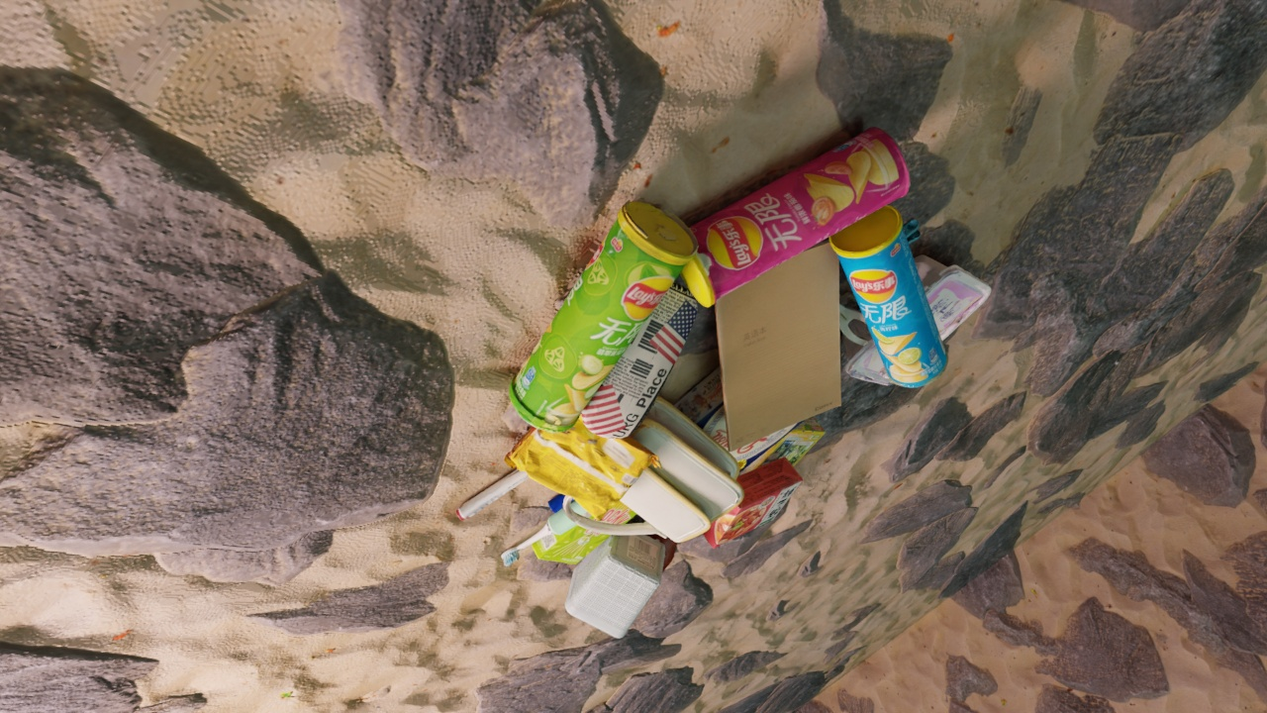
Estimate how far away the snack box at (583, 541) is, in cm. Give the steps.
Opposite edges: (532, 550), (633, 516)
Actual span ≈ 13.1 cm
Apparent span = sqrt((633 - 532)^2 + (550 - 516)^2) = 107 px
Focal length ≈ 910 px
Depth = focal length * actual span / apparent span = 910 * 13.1 / 107 = 111.4 cm
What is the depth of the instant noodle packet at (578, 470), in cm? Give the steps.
Opposite edges: (518, 442), (622, 504)
Actual span ≈ 12.2 cm
Apparent span = sqrt((622 - 518)^2 + (504 - 442)^2) = 121 px
Depth = focal length * actual span / apparent span = 910 * 12.2 / 121 = 91.8 cm
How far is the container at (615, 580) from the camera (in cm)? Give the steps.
Opposite edges: (652, 536), (602, 632)
Actual span ≈ 14.0 cm
Apparent span = sqrt((652 - 602)^2 + (632 - 536)^2) = 108 px
Depth = focal length * actual span / apparent span = 910 * 14.0 / 108 = 118.0 cm
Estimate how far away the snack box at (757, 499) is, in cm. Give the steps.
Opposite edges: (705, 533), (800, 482)
Actual span ≈ 14.3 cm
Apparent span = sqrt((800 - 705)^2 + (533 - 482)^2) = 108 px
Depth = focal length * actual span / apparent span = 910 * 14.3 / 108 = 120.5 cm
